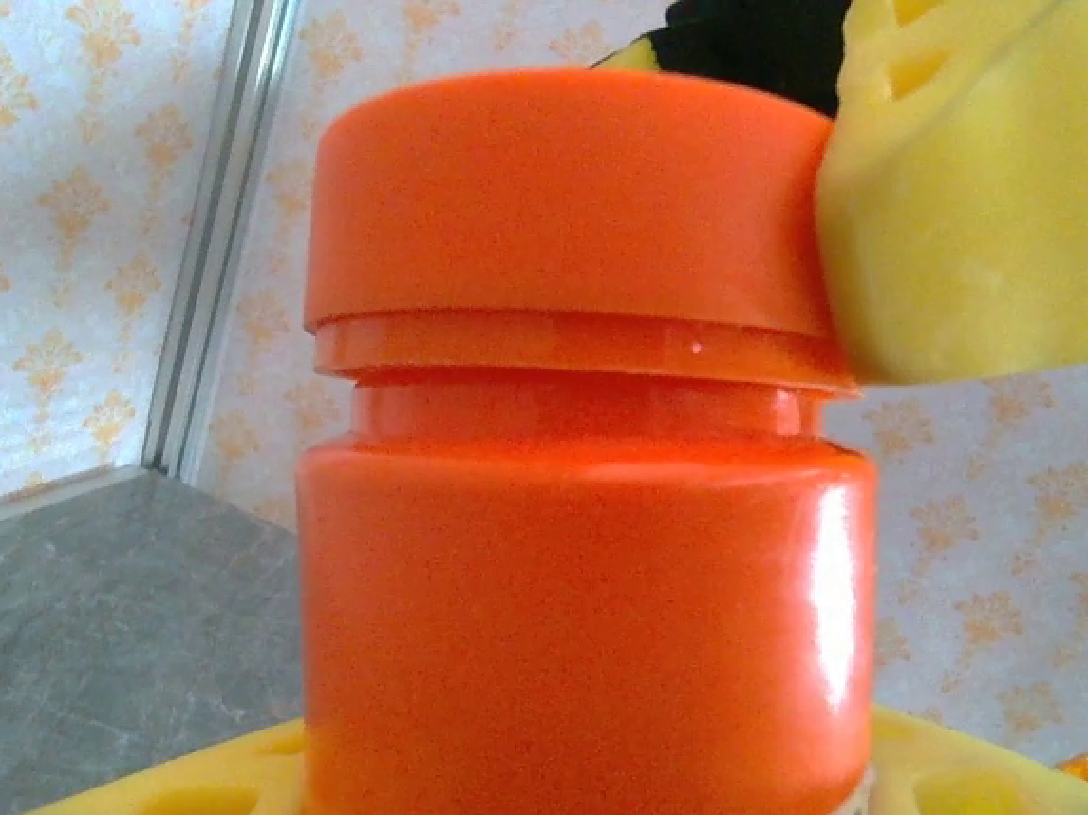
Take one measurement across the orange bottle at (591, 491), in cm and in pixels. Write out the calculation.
True span ≈ 4.5 cm
Edge pixels: (299, 491), (874, 491)
Span in pixels = 874 - 299 = 575 px
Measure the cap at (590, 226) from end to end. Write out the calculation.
True span ≈ 3.9 cm
Edge pixels: (312, 217), (813, 234)
Span in pixels = sqrt((813 - 312)^2 + (234 - 217)^2) = 501 px
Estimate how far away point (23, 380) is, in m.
0.564
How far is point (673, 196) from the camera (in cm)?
5.0
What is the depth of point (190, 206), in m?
0.655
